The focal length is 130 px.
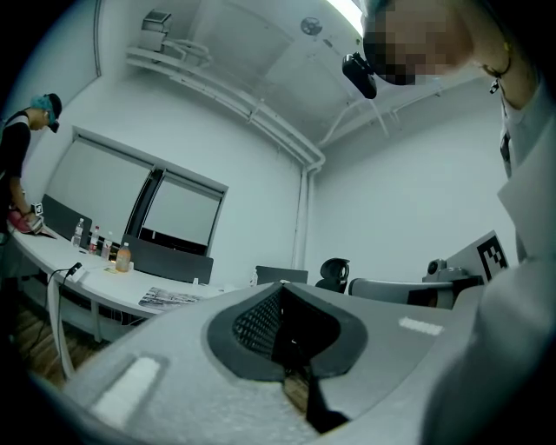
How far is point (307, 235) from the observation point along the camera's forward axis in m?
1.90

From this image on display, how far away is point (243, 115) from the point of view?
1421 mm

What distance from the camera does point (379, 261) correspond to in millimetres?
1191

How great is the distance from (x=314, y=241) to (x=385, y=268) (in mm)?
1015

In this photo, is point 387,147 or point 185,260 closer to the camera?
point 185,260

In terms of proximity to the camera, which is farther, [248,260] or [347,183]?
[347,183]

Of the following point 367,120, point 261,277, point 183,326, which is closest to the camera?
point 183,326

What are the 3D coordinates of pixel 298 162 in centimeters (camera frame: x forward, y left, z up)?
(225.5, -32.3, 101.1)

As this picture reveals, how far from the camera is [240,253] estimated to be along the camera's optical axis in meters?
1.32

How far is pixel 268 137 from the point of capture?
1.90 m

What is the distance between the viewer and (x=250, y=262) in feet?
4.51

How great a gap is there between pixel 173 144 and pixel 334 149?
2.56 metres

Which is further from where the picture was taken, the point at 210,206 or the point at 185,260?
the point at 210,206

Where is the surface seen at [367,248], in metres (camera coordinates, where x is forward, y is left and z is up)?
(1.344, -1.004, -0.342)

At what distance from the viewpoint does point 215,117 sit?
4.509 ft

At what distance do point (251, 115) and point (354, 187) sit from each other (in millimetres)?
1719

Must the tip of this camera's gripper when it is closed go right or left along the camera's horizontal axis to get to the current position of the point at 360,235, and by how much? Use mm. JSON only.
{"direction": "right", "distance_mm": 971}

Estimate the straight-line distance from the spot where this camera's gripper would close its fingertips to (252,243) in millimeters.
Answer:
1375

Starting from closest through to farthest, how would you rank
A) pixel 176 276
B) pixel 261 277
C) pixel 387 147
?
pixel 176 276
pixel 261 277
pixel 387 147

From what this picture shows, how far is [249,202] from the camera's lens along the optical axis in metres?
1.50

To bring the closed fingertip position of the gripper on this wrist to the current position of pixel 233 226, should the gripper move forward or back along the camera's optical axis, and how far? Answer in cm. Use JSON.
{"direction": "forward", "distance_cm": 121.2}

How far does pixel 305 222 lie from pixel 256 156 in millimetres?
1196

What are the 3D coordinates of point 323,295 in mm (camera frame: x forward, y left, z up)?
(85, -31, -56)

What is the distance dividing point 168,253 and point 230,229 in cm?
62.2

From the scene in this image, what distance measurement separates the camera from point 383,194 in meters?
1.38

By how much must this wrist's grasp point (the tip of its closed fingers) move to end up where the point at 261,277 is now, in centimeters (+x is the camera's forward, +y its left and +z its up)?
(118.0, 21.1, -56.2)

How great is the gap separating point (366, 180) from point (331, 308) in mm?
2046
